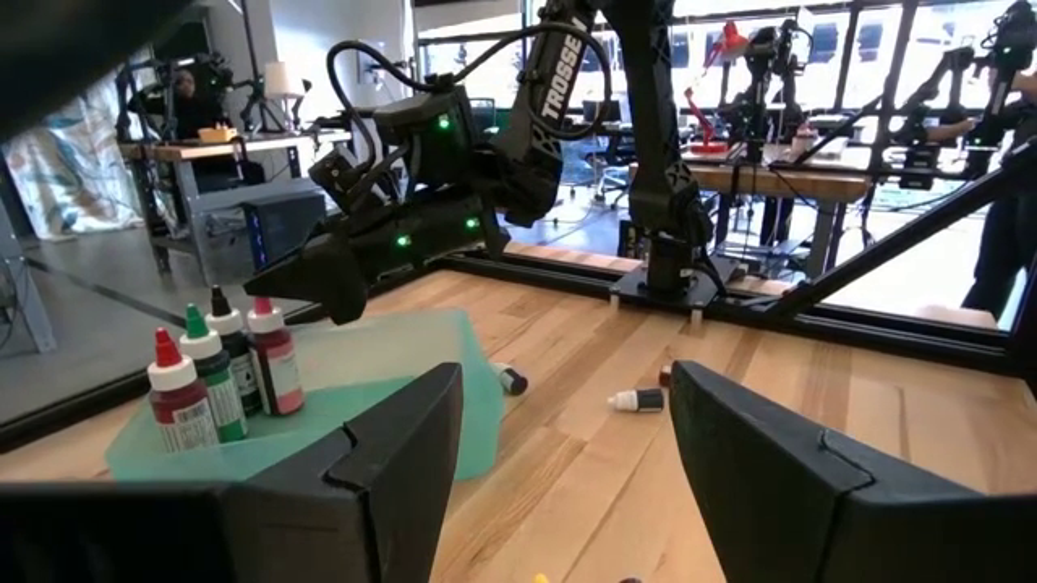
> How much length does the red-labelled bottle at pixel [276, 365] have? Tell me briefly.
Around 10.4 centimeters long.
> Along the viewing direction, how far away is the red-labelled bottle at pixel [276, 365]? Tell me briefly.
Roughly 44.8 centimeters.
